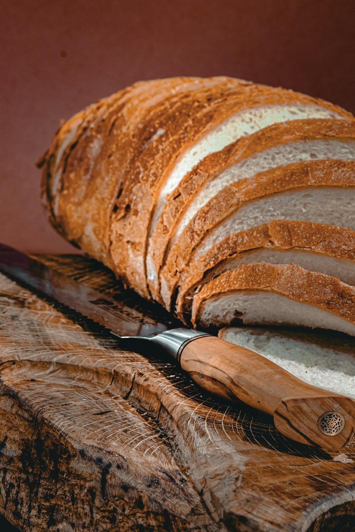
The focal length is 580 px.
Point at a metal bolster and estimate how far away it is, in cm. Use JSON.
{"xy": [175, 340], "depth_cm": 33.8}
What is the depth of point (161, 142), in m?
0.42
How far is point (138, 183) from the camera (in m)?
0.43
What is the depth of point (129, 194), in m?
0.43
